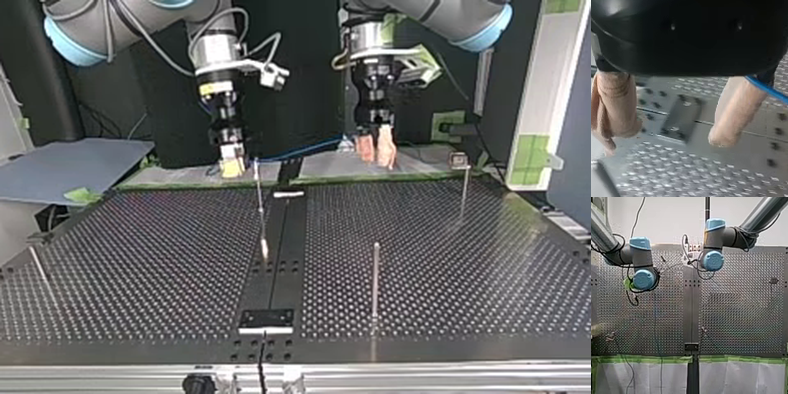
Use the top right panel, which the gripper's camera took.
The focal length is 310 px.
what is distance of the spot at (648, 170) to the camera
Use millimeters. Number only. 464
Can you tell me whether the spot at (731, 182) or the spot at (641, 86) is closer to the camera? spot at (731, 182)
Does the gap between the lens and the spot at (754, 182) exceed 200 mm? Yes.
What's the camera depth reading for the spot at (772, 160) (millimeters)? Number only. 451
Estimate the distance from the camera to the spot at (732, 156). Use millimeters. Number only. 465
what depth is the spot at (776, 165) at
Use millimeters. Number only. 448
